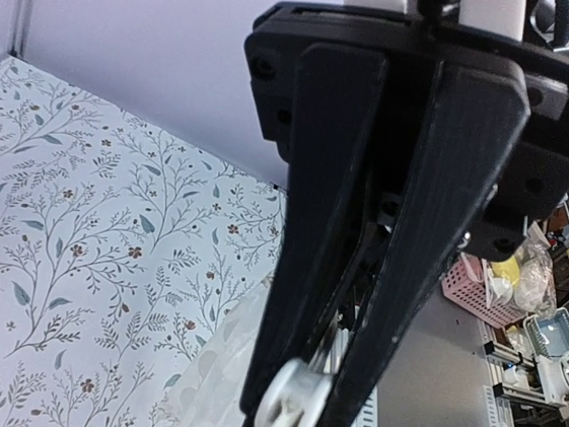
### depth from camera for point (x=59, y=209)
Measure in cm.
37.9

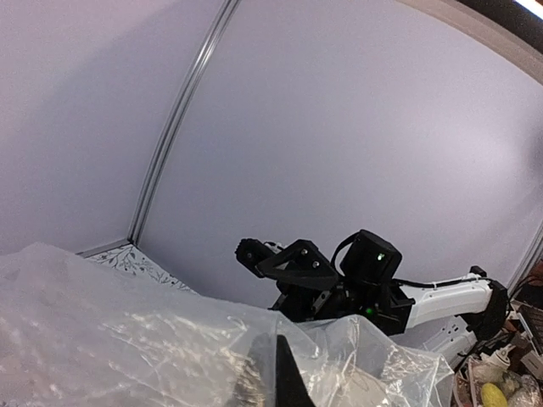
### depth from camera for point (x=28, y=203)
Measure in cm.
44.8

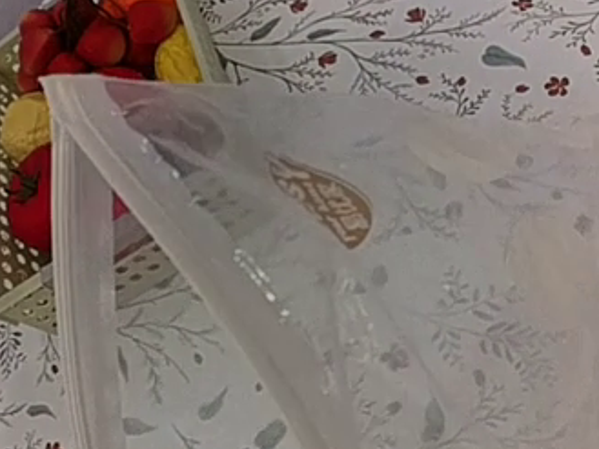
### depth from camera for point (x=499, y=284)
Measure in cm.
31.8

